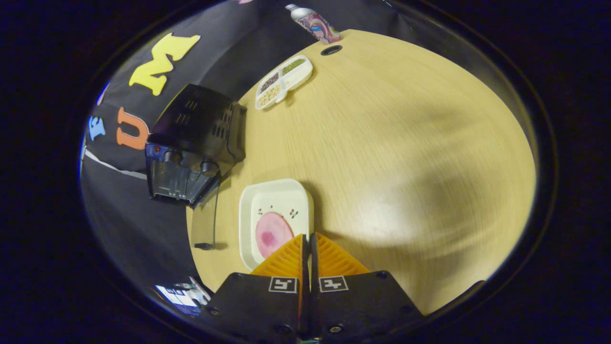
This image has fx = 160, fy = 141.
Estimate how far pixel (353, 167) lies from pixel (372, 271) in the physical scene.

123mm

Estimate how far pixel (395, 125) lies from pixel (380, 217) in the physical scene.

106mm

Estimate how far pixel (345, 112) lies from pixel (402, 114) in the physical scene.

72mm

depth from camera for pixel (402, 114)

129mm

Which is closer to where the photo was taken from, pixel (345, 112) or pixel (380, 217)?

pixel (380, 217)

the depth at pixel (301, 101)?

229mm

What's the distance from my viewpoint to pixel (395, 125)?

132mm

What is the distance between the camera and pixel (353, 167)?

153mm

